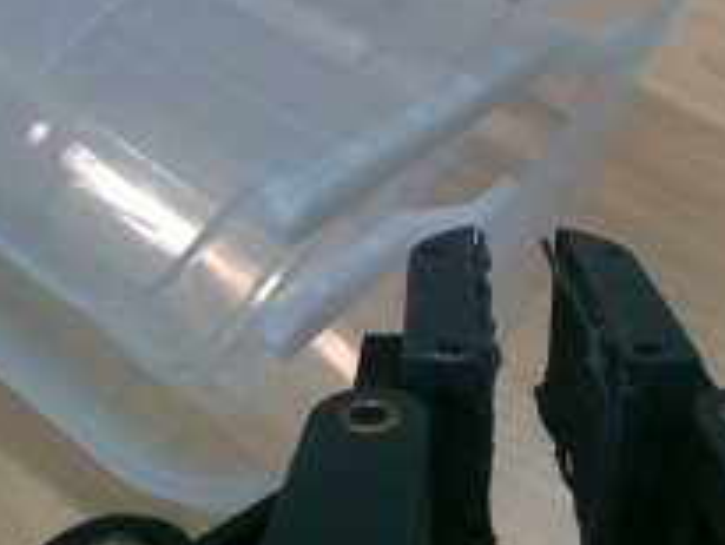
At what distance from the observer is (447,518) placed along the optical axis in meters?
0.08

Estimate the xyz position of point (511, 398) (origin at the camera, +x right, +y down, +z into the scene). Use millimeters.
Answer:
(47, 39, 238)

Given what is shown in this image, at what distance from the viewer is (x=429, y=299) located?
0.09m

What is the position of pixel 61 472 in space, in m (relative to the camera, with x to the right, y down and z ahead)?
(-0.090, 0.061, 0.246)

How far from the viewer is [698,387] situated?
0.07 meters

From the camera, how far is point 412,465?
6.5cm

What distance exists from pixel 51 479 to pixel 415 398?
20.4 cm

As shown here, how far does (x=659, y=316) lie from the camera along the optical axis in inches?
3.23

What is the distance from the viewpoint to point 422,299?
0.09 metres

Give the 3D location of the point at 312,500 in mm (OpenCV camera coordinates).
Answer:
(-4, 18, 61)

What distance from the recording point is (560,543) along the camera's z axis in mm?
219

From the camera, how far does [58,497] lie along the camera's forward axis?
0.24 meters

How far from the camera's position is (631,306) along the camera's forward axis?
0.278ft
